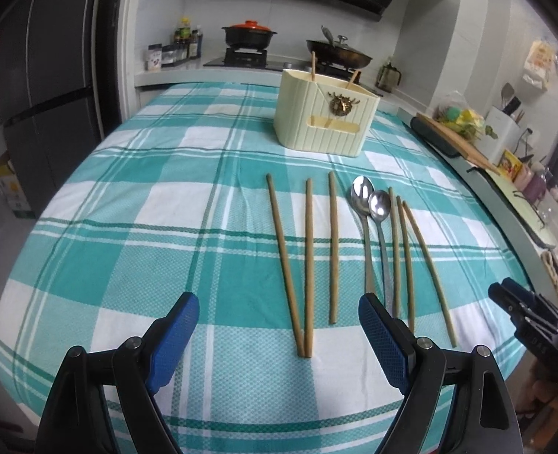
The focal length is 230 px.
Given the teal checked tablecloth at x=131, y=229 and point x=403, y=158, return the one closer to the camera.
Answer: teal checked tablecloth at x=131, y=229
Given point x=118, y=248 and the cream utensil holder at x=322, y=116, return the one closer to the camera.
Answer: point x=118, y=248
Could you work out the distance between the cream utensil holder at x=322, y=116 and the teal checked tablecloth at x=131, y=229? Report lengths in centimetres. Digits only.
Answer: 30.8
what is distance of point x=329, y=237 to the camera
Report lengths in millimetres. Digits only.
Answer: 239
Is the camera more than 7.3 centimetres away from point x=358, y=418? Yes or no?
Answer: yes
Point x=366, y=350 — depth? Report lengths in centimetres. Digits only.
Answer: 15.6
